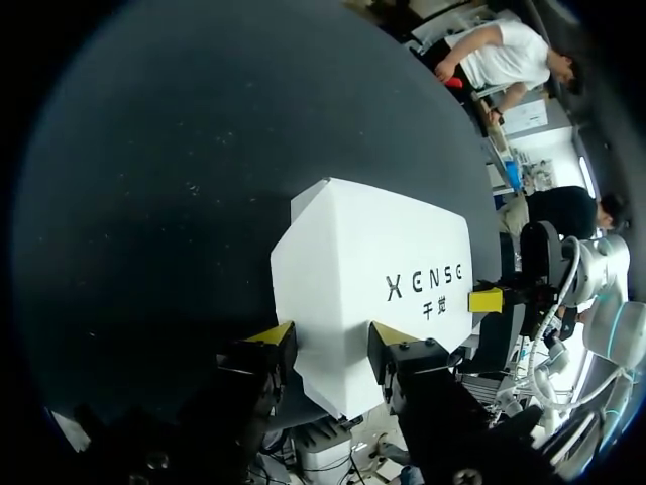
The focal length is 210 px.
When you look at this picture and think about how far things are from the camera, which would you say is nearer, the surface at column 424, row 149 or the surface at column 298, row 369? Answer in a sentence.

The surface at column 298, row 369 is closer.

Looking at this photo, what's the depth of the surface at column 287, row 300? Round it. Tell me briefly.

Looks like 0.12 metres.

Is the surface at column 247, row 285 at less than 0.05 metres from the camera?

No

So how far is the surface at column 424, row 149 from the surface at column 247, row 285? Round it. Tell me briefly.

About 0.29 metres apart.

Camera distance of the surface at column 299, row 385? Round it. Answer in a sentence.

The surface at column 299, row 385 sits about 0.13 metres away.

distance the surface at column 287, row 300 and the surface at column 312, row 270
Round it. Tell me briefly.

0.03 metres

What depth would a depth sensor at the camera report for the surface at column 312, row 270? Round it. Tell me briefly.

Approximately 0.11 metres.

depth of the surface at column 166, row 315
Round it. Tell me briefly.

About 0.09 metres.

